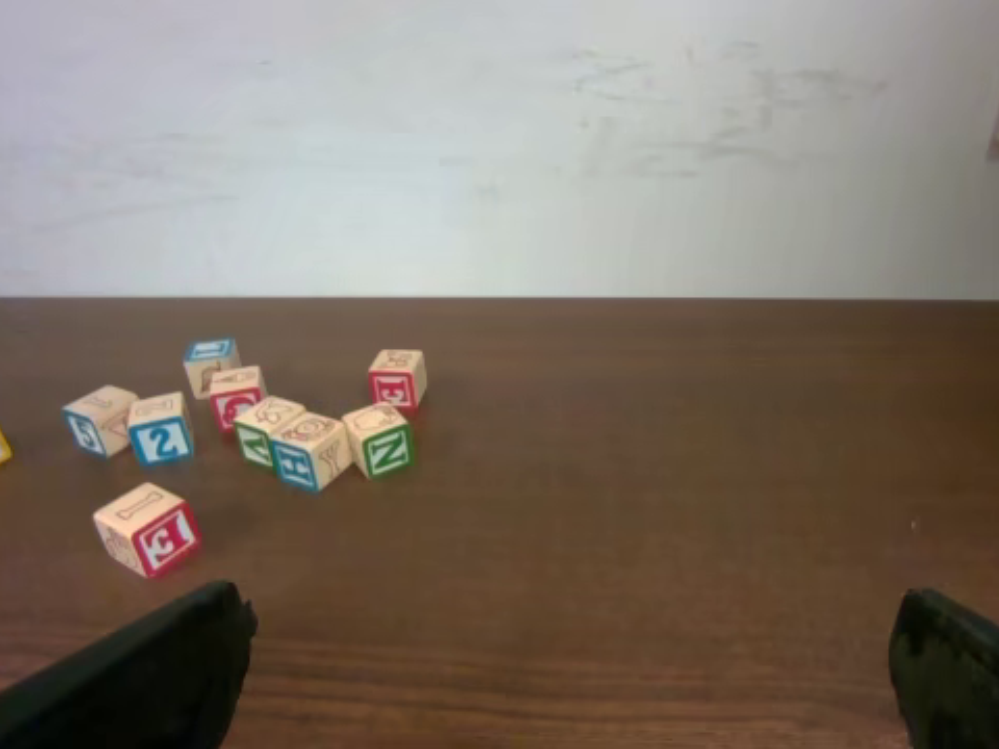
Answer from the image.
Measured against the claw, the red-faced cube near (144, 521) lies left.
Only counting the approach direction, the red-faced cube near (144, 521) is forward of the fingertip plane by 0.191 meters.
